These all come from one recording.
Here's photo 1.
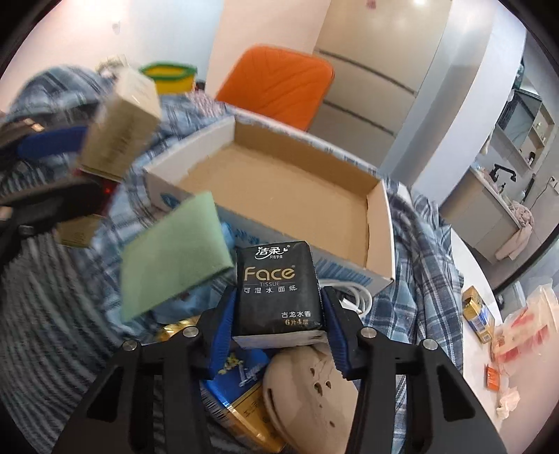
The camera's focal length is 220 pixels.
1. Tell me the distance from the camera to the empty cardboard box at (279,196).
The empty cardboard box at (279,196) appears at a camera distance of 0.252 metres.
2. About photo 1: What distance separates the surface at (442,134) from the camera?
From where the picture was taken, the surface at (442,134) is about 0.806 metres away.
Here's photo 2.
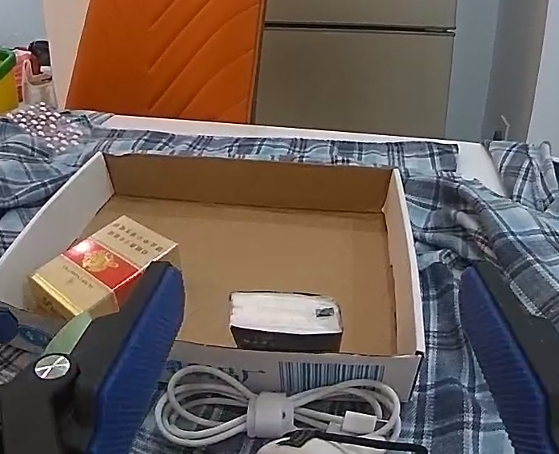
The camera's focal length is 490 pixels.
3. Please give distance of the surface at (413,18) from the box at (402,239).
The real-world distance between the surface at (413,18) and the box at (402,239) is approximately 0.864 metres.
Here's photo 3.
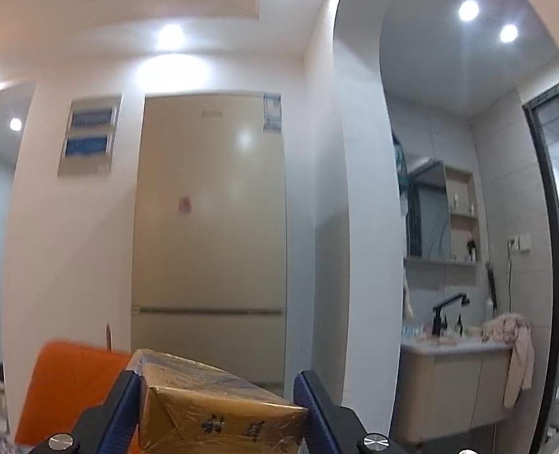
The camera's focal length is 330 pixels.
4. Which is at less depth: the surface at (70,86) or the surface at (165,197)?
Out of the surface at (70,86) and the surface at (165,197), closest to the camera is the surface at (165,197).
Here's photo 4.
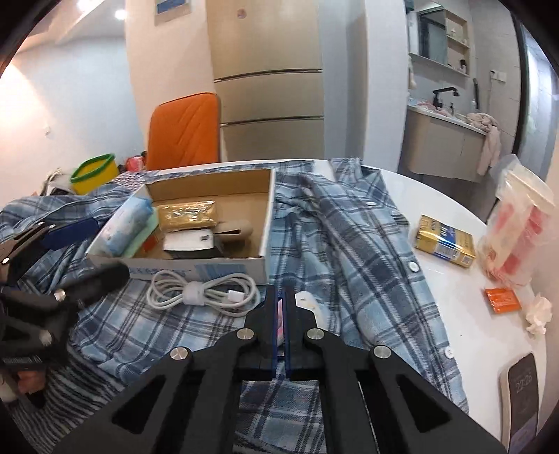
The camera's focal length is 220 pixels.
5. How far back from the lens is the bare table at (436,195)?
The photo places the bare table at (436,195) at a depth of 0.324 metres.
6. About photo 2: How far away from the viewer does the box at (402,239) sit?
Seen from the camera, the box at (402,239) lies at a depth of 0.297 metres.
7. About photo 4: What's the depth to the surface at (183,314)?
The estimated depth of the surface at (183,314) from the camera is 0.182 metres.
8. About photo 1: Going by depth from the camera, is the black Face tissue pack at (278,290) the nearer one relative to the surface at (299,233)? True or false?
True
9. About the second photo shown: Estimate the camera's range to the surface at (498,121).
The surface at (498,121) is at a depth of 1.432 metres.
